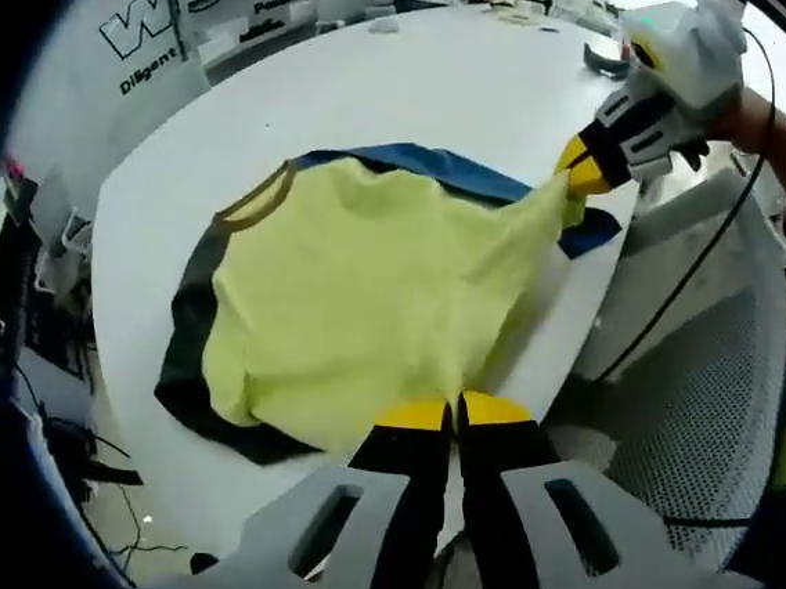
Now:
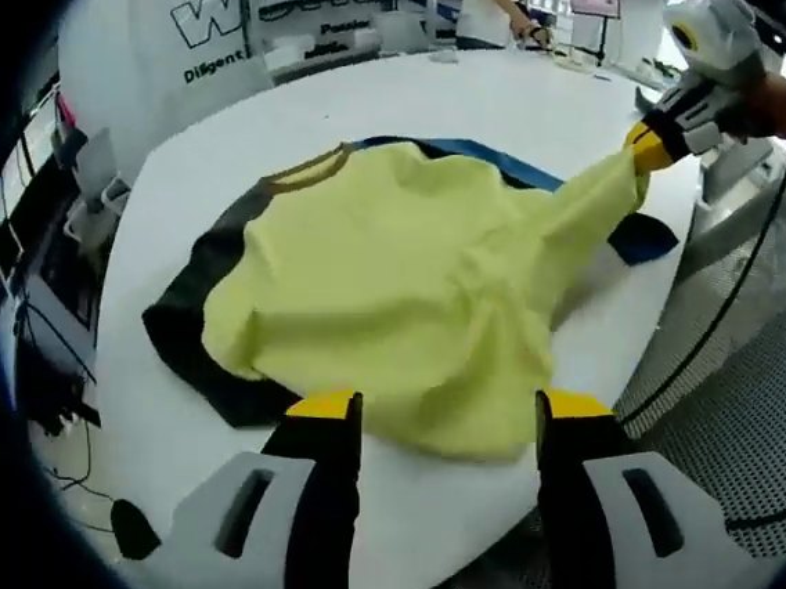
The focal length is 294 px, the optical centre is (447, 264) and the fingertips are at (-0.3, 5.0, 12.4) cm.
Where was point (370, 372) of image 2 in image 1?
[352, 413]
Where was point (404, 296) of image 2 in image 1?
[371, 341]
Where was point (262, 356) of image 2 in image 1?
[259, 406]
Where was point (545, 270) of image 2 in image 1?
[488, 301]
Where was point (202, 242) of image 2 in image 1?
[181, 304]
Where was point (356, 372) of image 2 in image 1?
[340, 414]
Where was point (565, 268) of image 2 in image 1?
[506, 297]
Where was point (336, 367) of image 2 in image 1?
[324, 410]
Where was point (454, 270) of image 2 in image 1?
[410, 307]
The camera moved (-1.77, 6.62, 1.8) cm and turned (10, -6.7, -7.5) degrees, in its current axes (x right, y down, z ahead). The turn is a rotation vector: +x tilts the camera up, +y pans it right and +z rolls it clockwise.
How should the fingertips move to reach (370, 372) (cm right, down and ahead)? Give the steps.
In image 1: (352, 413)
Lens distortion: too large to triangulate
Estimated depth ≈ 15.6 cm
Right of the camera ≈ -4.4 cm
Down from the camera ≈ 6.2 cm
From the fingertips = (right, down, depth) - fingertips = (-4.4, 6.2, 15.6) - (-0.3, 5.0, 12.4) = (-4.1, 1.2, 3.2) cm
Between the fingers? no
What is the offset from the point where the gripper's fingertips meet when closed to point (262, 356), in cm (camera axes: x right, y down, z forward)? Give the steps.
In image 1: (259, 406)
Lens distortion: too large to triangulate
Estimated depth ≈ 15.4 cm
Right of the camera ≈ -11.8 cm
Down from the camera ≈ 5.8 cm
From the fingertips = (right, down, depth) - fingertips = (-11.8, 5.8, 15.4) - (-0.3, 5.0, 12.4) = (-11.5, 0.8, 3.0) cm
Between the fingers? no
